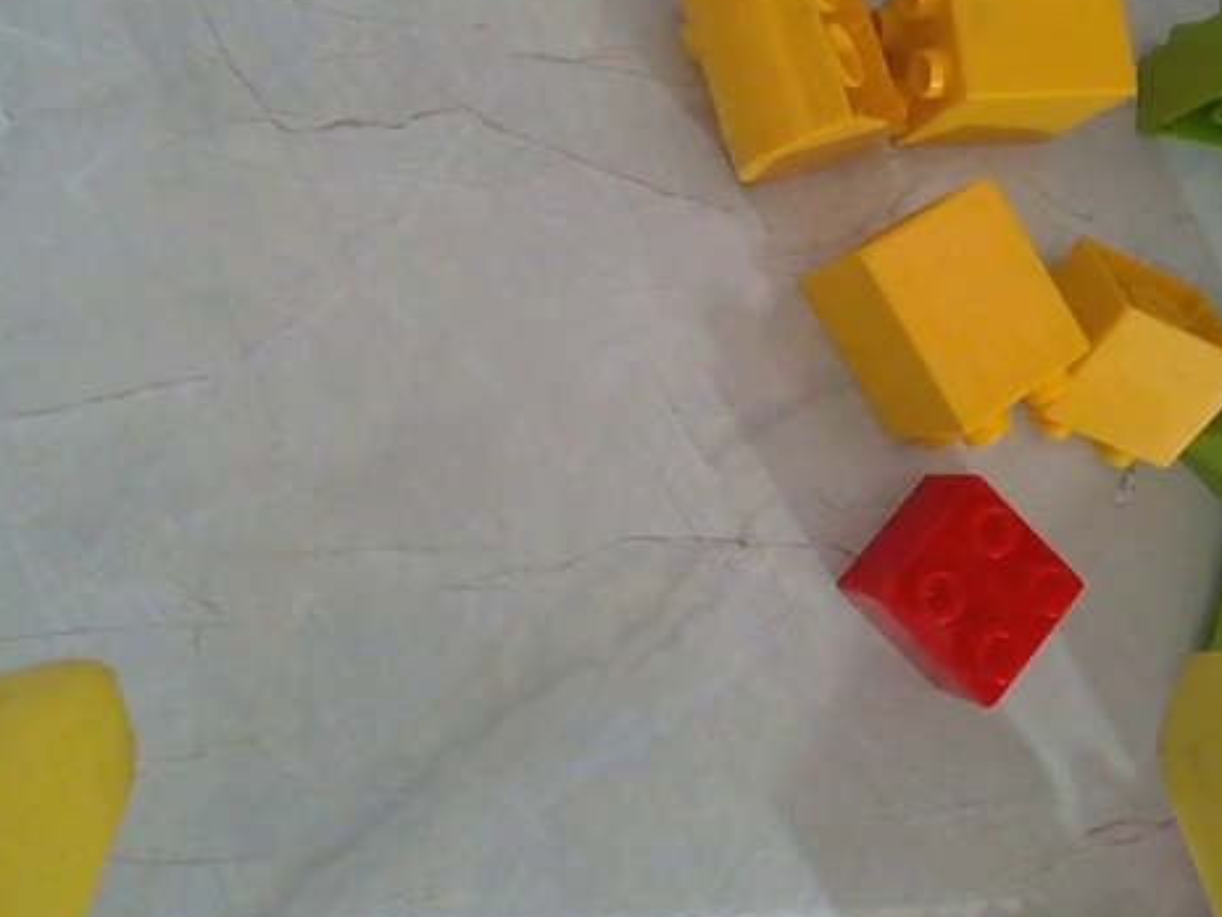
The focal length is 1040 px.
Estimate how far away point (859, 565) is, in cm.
20.7
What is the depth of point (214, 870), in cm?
17.7
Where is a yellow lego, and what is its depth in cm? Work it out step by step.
Position in the image: (946, 317)
Opposite edges: (895, 228), (1007, 425)
Size in pixels = sqrt((1007 - 895)**2 + (425 - 228)**2) = 227 px
Real size ~ 4.2 cm
Depth = focal length * real size / size in pixels = 1040 * 4.2 / 227 = 19.2 cm
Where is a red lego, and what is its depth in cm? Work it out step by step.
Position in the image: (957, 581)
Opposite edges: (891, 517), (1034, 650)
Size in pixels = sqrt((1034 - 891)**2 + (650 - 517)**2) = 195 px
Real size ~ 3.5 cm
Depth = focal length * real size / size in pixels = 1040 * 3.5 / 195 = 18.7 cm
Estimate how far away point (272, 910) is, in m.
0.18
